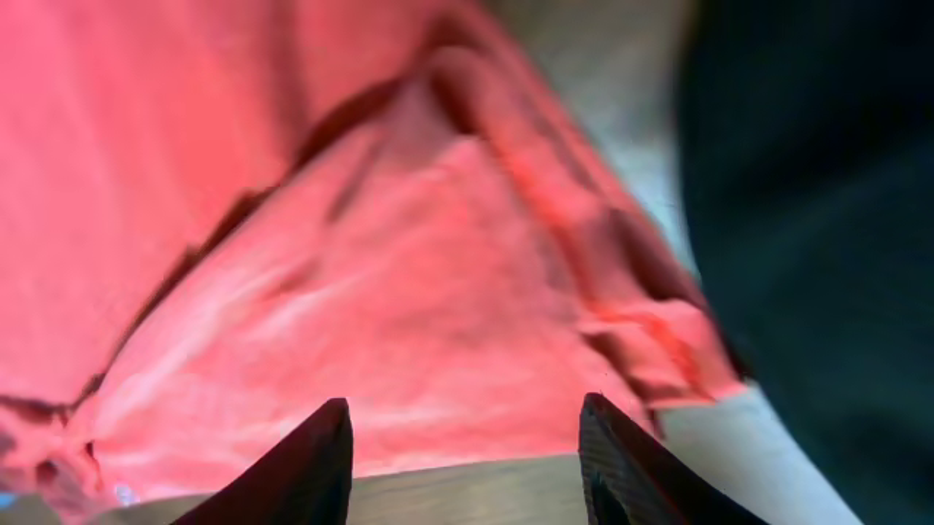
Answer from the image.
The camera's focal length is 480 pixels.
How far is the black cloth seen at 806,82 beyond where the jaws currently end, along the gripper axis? That'd be 3.5 centimeters.
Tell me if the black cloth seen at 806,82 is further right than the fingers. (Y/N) Y
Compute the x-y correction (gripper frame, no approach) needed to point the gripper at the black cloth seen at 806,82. The gripper should go 7.3 centimeters right and 6.4 centimeters up.
